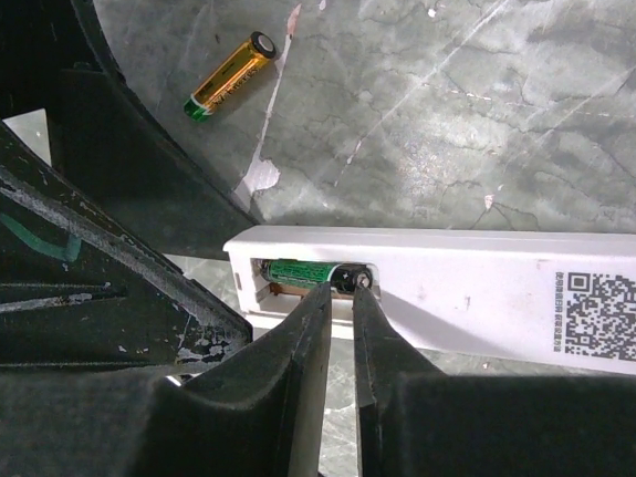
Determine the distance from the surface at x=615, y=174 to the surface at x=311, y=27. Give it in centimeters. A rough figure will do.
10 cm
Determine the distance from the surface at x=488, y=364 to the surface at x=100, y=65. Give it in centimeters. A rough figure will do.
17 cm
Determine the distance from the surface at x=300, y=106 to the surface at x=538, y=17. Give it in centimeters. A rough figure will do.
8 cm
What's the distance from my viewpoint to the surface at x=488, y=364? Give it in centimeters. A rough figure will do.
17 cm
